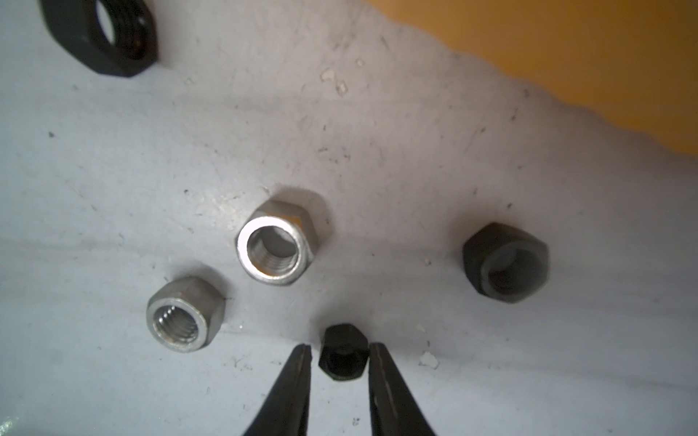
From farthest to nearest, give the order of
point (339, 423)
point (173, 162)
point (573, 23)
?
point (339, 423), point (173, 162), point (573, 23)

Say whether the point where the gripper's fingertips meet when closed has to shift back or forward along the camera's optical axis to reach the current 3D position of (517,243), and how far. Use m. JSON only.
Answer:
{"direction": "back", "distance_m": 0.023}

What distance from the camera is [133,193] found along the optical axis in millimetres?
89

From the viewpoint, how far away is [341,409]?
0.371ft

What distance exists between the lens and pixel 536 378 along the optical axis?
0.100m

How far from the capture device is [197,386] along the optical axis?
4.57 inches

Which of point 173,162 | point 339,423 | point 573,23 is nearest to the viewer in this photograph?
point 573,23

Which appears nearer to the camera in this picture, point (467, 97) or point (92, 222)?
point (467, 97)

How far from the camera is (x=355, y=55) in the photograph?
0.231 feet

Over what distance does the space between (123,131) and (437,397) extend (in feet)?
0.510

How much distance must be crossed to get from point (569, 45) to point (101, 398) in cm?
23.2

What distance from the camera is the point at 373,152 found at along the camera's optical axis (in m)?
0.078

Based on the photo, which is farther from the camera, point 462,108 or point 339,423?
point 339,423

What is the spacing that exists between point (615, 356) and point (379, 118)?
0.406 ft

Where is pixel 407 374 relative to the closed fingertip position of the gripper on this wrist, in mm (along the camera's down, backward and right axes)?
(11, -9, 28)

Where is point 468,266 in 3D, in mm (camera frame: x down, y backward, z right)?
(15, -80, 42)

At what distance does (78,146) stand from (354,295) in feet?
0.361

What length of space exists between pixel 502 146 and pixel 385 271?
53 millimetres

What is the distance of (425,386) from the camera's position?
0.105m

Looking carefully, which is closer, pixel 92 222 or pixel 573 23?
pixel 573 23

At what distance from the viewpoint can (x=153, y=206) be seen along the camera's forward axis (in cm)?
9.0

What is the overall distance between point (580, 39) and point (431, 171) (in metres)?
0.048

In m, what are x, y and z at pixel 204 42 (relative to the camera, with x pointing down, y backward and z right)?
(-0.049, -0.072, -0.040)

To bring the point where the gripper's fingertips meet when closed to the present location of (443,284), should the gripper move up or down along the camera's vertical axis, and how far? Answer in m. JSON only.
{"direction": "up", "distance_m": 0.028}

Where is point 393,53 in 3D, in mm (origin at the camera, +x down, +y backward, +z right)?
(-44, -70, 15)

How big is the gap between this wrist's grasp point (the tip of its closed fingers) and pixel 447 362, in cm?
4.4

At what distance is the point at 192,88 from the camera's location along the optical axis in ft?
0.251
